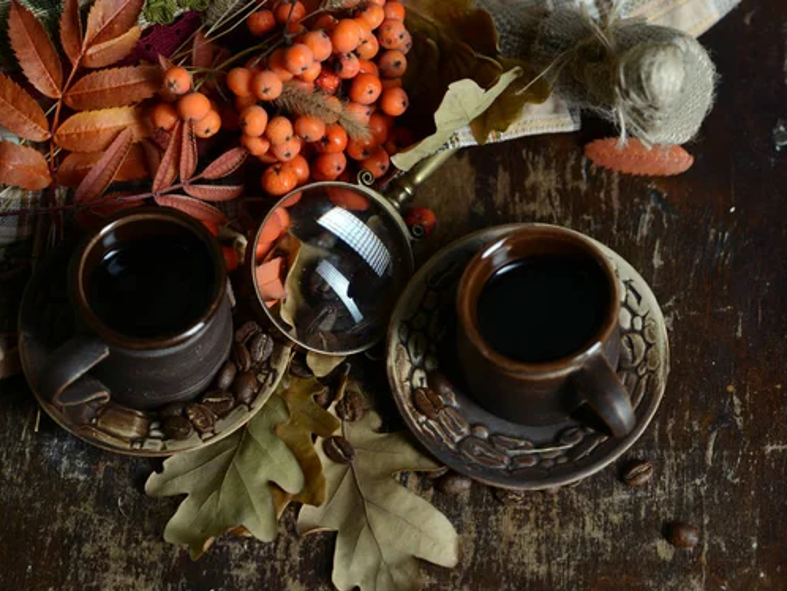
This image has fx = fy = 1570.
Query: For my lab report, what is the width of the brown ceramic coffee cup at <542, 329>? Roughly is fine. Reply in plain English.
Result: The width of the brown ceramic coffee cup at <542, 329> is 3 in.
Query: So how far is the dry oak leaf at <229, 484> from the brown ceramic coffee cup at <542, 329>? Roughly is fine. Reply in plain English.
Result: The brown ceramic coffee cup at <542, 329> lies at a distance from the dry oak leaf at <229, 484> of about 7 in.
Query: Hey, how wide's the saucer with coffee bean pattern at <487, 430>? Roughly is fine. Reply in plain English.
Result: The physical width of the saucer with coffee bean pattern at <487, 430> comes out to 5 in.
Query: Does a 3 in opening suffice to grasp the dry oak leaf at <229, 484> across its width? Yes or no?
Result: yes
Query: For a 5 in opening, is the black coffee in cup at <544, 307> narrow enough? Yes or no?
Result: yes
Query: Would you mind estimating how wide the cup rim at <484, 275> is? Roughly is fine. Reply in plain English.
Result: The width of the cup rim at <484, 275> is 3 in.
